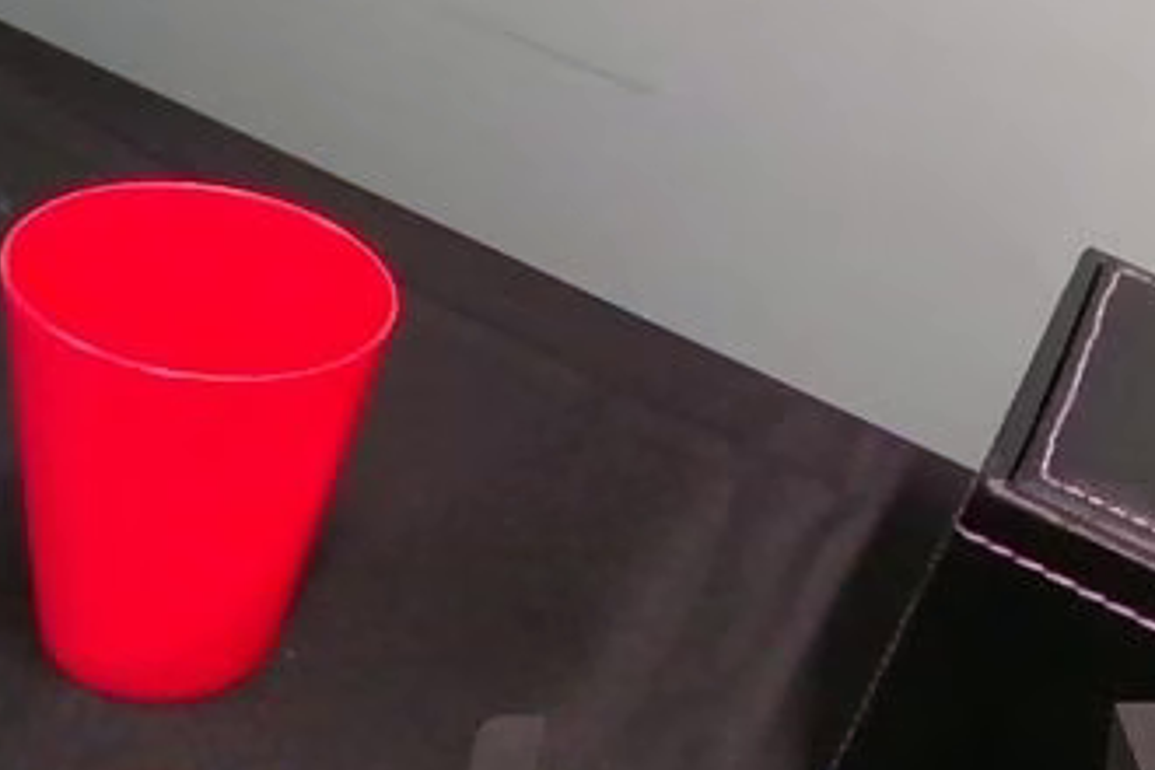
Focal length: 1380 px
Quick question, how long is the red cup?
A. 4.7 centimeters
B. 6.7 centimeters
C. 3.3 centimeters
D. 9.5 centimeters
D
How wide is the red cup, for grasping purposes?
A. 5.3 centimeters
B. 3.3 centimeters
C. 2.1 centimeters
A
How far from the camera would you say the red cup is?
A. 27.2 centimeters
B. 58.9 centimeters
A
